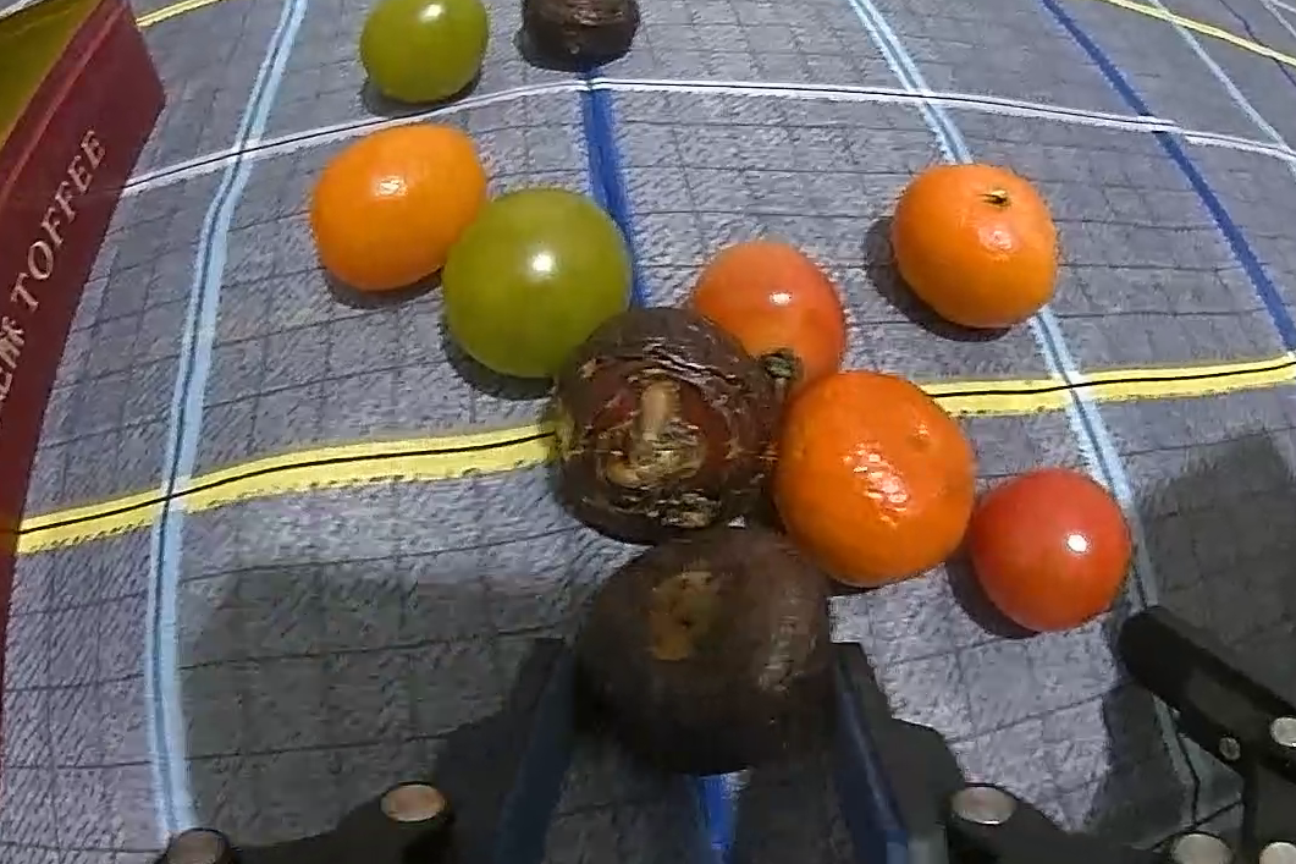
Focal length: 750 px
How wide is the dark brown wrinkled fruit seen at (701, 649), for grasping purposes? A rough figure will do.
0.04 meters
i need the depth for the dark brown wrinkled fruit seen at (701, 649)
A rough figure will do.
0.11 meters
